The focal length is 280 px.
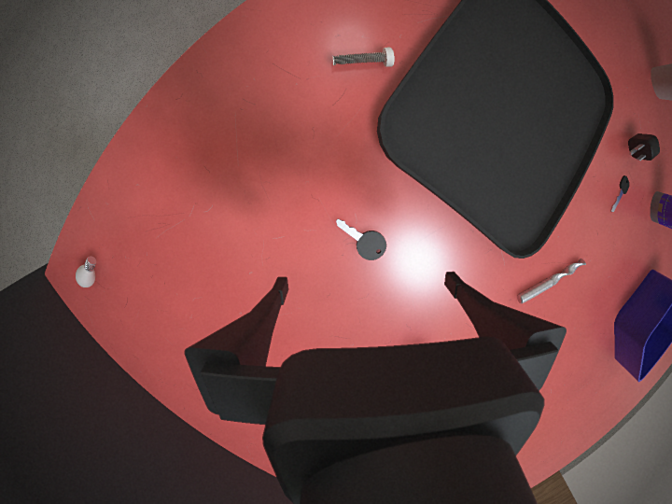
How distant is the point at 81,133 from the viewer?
0.732 metres

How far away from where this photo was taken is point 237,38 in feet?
0.548

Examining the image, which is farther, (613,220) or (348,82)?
(613,220)

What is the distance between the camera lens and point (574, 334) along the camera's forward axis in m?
0.274

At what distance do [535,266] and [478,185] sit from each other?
113 mm

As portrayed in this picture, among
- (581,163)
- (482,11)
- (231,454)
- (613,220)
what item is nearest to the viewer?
(482,11)

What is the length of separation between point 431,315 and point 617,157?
0.290 meters

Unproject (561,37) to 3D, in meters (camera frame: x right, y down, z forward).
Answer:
(0.218, -0.207, 0.156)

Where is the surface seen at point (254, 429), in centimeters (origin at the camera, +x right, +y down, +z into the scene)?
(-10.5, 22.8, 30.6)

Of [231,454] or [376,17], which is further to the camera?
[231,454]

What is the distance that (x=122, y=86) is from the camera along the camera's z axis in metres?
0.692

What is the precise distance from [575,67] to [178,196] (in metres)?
0.392

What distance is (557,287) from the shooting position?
0.809ft

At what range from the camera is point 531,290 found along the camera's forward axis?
9.33 inches

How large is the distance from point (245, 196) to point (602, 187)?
364 mm

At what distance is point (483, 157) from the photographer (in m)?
0.200

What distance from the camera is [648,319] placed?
215 mm
